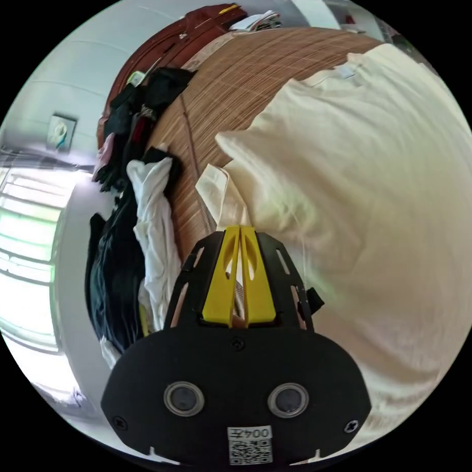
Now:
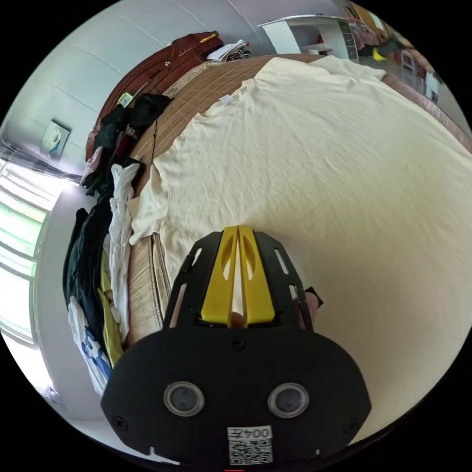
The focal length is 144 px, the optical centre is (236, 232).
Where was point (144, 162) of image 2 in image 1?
[177, 155]
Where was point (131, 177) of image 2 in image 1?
[163, 184]
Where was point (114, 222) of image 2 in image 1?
[152, 269]
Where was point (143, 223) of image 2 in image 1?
hidden
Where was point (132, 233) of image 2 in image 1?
hidden
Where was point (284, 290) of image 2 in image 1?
on the gripper
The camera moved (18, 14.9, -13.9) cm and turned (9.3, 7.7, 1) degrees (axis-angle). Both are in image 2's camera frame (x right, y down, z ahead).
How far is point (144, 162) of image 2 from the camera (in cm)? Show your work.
In image 1: (177, 155)
Lens distortion: too large to triangulate
Depth ≈ 54.3 cm
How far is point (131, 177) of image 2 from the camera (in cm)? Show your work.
In image 1: (163, 184)
Lens distortion: too large to triangulate
Depth ≈ 46.2 cm
